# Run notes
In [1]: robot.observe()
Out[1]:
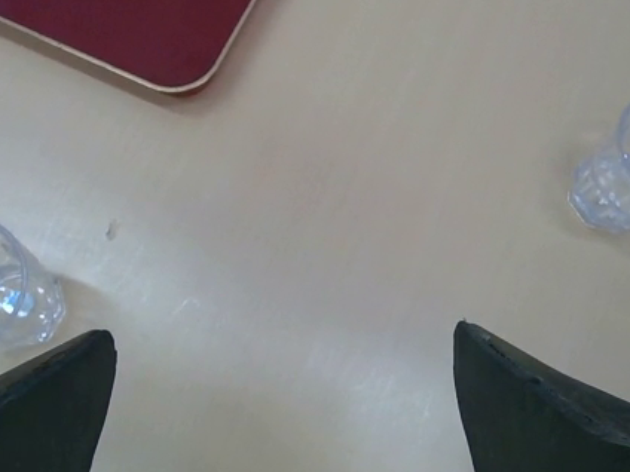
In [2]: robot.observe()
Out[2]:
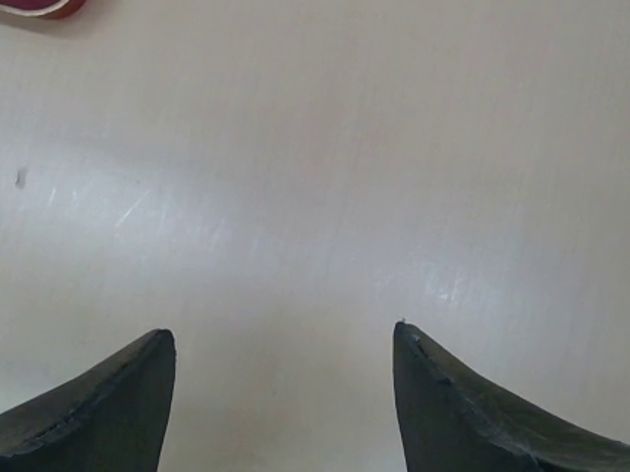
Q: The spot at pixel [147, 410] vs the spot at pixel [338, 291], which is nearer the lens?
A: the spot at pixel [147, 410]
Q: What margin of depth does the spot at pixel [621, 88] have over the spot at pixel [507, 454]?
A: ~239 millimetres
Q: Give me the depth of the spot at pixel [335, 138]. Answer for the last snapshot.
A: ~311 millimetres
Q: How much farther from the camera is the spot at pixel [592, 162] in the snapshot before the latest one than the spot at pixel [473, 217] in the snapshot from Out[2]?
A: 51 millimetres
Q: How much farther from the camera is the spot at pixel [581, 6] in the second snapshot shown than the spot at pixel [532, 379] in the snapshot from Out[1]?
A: 211 millimetres
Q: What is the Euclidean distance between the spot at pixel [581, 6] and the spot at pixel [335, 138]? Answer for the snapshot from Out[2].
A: ~146 millimetres
